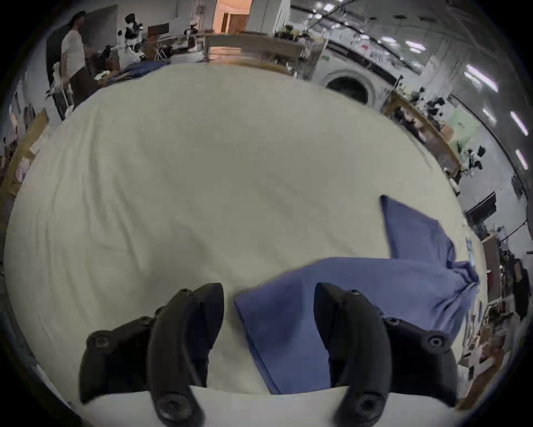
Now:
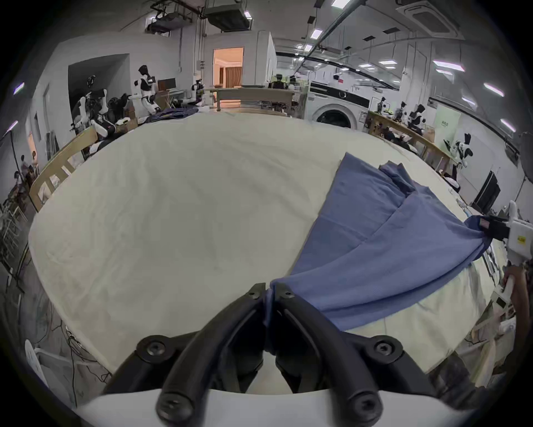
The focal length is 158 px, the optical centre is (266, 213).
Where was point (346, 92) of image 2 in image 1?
[371, 62]
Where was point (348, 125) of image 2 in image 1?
[364, 99]
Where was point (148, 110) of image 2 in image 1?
[132, 59]
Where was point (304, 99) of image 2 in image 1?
[316, 56]
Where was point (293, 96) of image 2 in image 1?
[302, 51]
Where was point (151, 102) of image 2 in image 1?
[136, 50]
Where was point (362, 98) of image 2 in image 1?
[388, 74]
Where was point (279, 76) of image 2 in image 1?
[289, 27]
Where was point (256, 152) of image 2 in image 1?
[195, 182]
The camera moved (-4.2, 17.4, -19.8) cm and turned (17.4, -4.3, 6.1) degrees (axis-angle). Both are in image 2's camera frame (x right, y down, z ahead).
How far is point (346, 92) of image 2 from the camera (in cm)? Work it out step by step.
In image 1: (371, 62)
Lens distortion: too large to triangulate
Estimated depth ≈ 98.5 cm
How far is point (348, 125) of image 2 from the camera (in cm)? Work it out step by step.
In image 1: (364, 99)
Lens distortion: too large to triangulate
Estimated depth ≈ 121.3 cm
